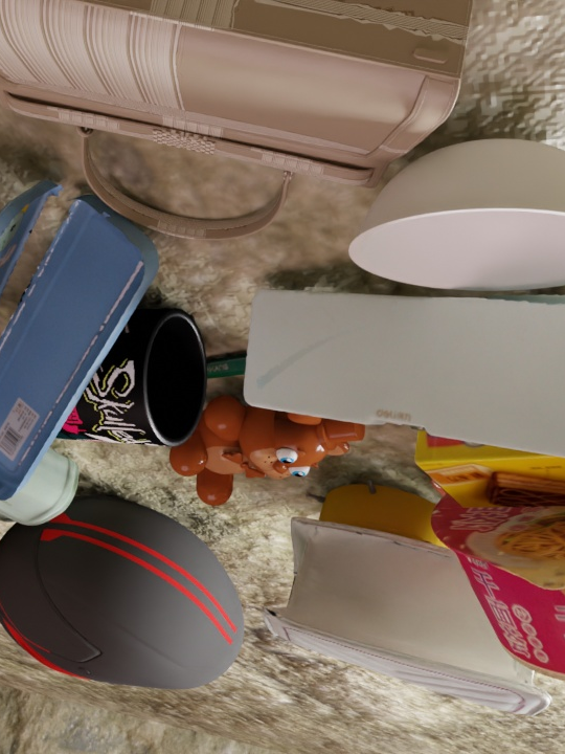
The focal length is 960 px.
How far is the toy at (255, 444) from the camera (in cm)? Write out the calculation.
Edges: (196, 485), (365, 426)
Real size ≈ 12.1 cm
Size in pixels = √((365 - 196)² + (485 - 426)²) = 179 px
Depth = focal length · real size / size in pixels = 960 · 12.1 / 179 = 64.9 cm
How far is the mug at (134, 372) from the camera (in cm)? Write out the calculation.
Edges: (66, 418), (199, 417)
Real size ≈ 8.1 cm
Size in pixels = √((199 - 66)² + (418 - 417)²) = 133 px
Depth = focal length · real size / size in pixels = 960 · 8.1 / 133 = 58.5 cm
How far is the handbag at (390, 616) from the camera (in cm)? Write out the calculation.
Edges: (264, 612), (550, 698)
Real size ≈ 21.8 cm
Size in pixels = √((550 - 264)² + (698 - 612)²) = 299 px
Depth = focal length · real size / size in pixels = 960 · 21.8 / 299 = 70.0 cm
